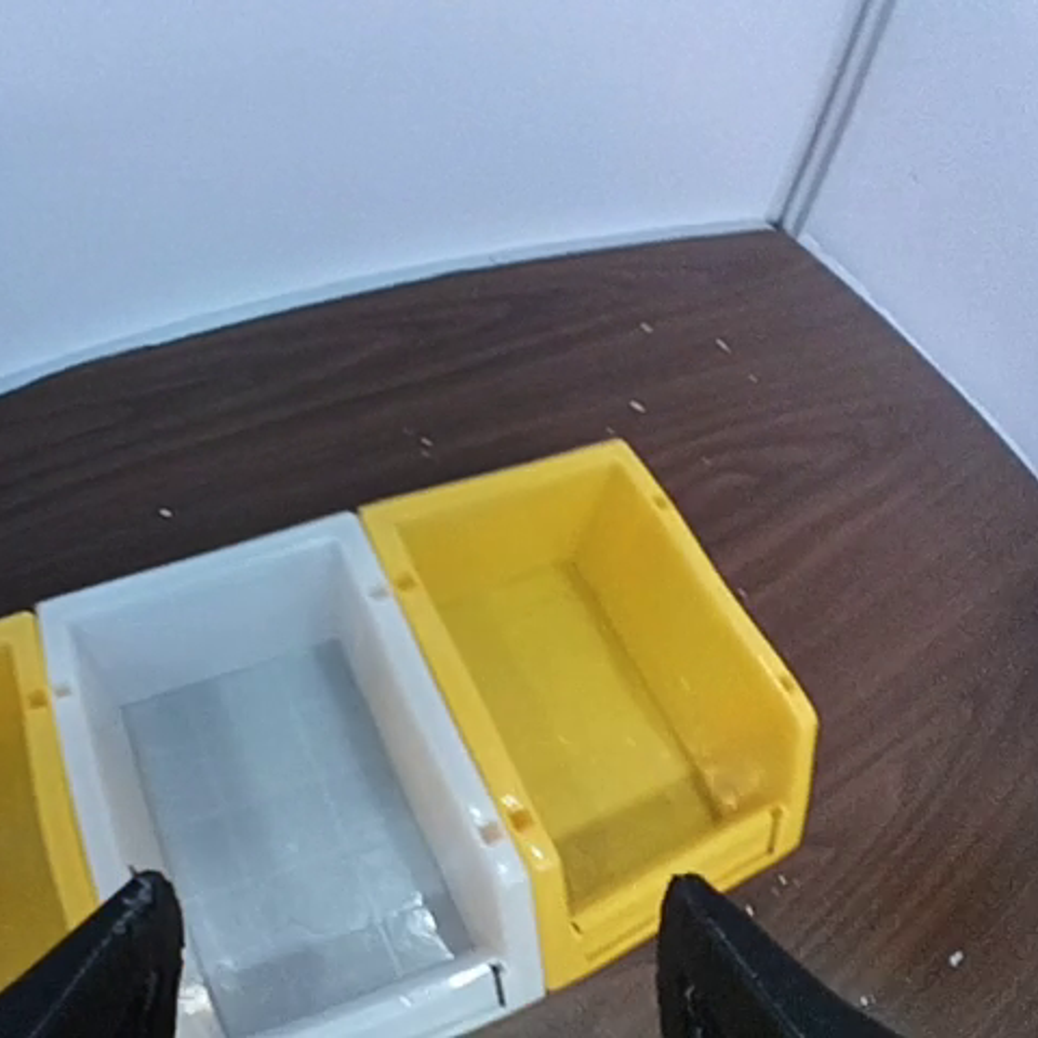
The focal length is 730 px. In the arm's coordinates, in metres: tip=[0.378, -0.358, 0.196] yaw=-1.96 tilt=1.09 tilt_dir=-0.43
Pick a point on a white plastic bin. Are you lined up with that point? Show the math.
White plastic bin: at (267, 751)
Going straight down, the gripper lands at: (377, 983)
Offset right in the image: about -0.047 m
Offset up in the image: about 0.092 m
Image right, in the arm's axes = (cos(yaw), sin(yaw)) = (cos(-1.96), sin(-1.96)) = (-0.379, -0.925)
Image up, in the arm's axes = (-sin(yaw), cos(yaw)) = (0.925, -0.379)
Move = offset right * image right + offset up * image up = -0.047 * (-0.379, -0.925) + 0.092 * (0.925, -0.379) = (0.103, 0.009) m
New position = tip + move = (0.378, -0.358) + (0.103, 0.009) = (0.481, -0.349) m
Distance to move = sqrt(0.103^2 + 0.009^2) = 0.103 m
Lined up (within 0.02 m)? 0.103 >= 0.02, so no
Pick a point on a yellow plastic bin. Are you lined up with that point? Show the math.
Yellow plastic bin: at (641, 734)
Going straight down, the gripper lands at: (377, 983)
Offset right in the image: about 0.112 m
Offset up in the image: about 0.103 m
Image right, in the arm's axes = (cos(yaw), sin(yaw)) = (cos(-1.96), sin(-1.96)) = (-0.379, -0.925)
Image up, in the arm's axes = (-sin(yaw), cos(yaw)) = (0.925, -0.379)
Move = offset right * image right + offset up * image up = 0.112 * (-0.379, -0.925) + 0.103 * (0.925, -0.379) = (0.053, -0.143) m
New position = tip + move = (0.378, -0.358) + (0.053, -0.143) = (0.431, -0.501) m
Distance to move = sqrt(0.053^2 + (-0.143)^2) = 0.153 m
Lined up (within 0.02 m)? 0.153 >= 0.02, so no
